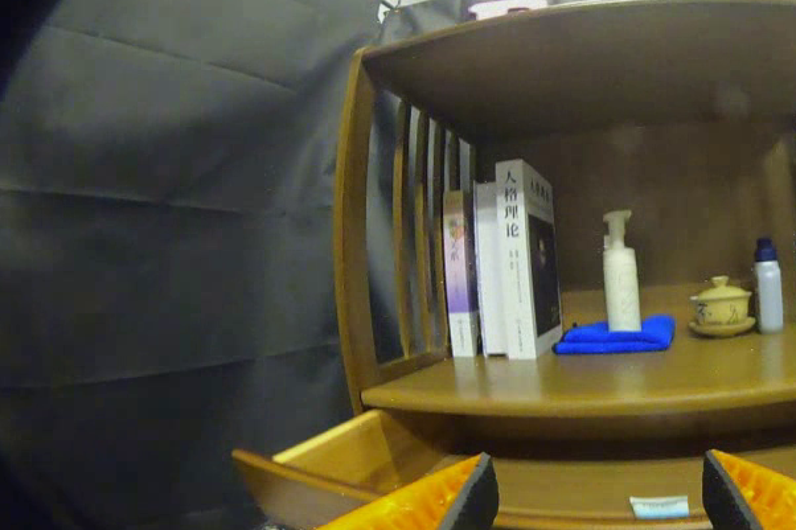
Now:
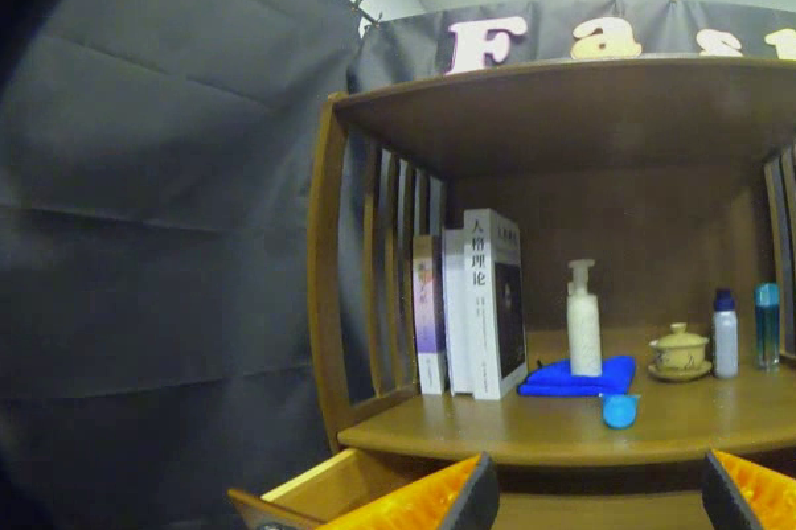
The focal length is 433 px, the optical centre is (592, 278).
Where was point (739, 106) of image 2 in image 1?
[767, 52]
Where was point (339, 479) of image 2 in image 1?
[361, 441]
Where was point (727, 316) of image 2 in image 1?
[770, 267]
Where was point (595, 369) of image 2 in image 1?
[635, 324]
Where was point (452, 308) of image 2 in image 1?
[485, 265]
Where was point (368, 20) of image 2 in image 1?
[386, 6]
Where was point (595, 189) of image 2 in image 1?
[627, 147]
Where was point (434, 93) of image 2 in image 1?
[460, 39]
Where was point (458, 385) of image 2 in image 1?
[491, 345]
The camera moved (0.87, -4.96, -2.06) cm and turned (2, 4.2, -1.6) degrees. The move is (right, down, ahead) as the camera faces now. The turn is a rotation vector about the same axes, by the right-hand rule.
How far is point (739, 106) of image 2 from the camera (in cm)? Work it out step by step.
Same point in image 1: (767, 52)
Lens distortion: too large to triangulate
Depth ≈ 43.5 cm
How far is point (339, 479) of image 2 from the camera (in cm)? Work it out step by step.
Same point in image 1: (361, 441)
Lens distortion: too large to triangulate
Depth ≈ 30.4 cm
